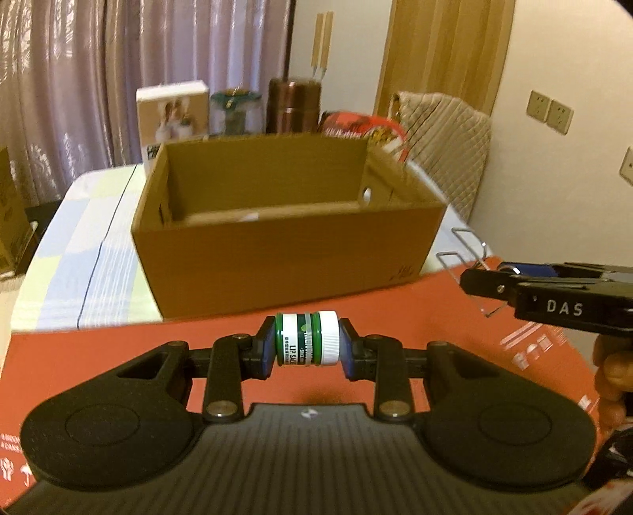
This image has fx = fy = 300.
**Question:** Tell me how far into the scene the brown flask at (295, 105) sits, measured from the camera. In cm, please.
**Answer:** 52.5

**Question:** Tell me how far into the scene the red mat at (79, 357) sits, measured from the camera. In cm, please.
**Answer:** 24.0

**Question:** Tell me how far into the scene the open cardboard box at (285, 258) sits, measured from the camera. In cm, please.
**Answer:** 28.7

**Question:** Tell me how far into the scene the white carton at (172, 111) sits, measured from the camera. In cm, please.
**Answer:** 43.1

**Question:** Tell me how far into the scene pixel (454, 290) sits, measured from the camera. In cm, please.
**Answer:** 39.0

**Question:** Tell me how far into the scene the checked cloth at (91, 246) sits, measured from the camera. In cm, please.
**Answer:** 36.8

